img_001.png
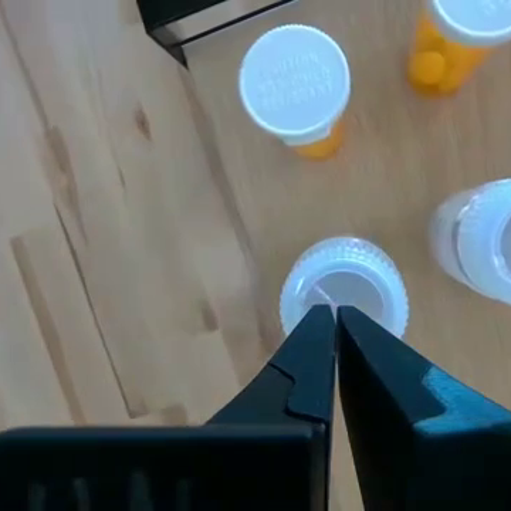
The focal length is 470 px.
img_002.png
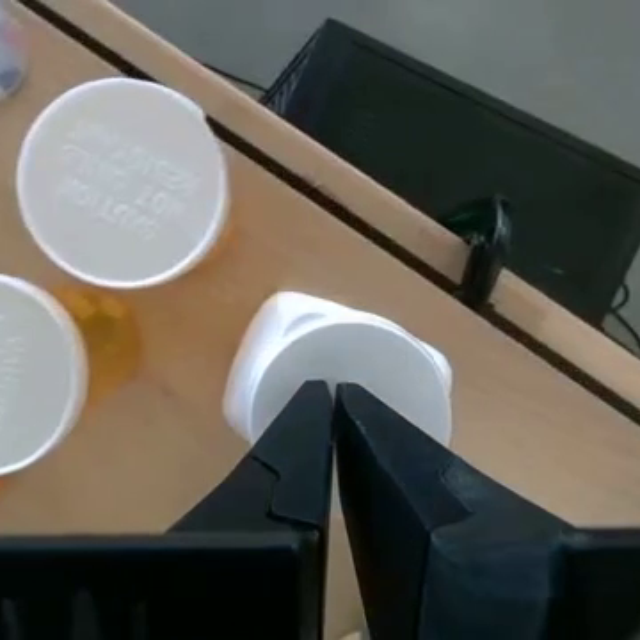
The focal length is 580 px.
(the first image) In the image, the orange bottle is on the right.
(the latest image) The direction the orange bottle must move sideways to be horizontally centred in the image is right.
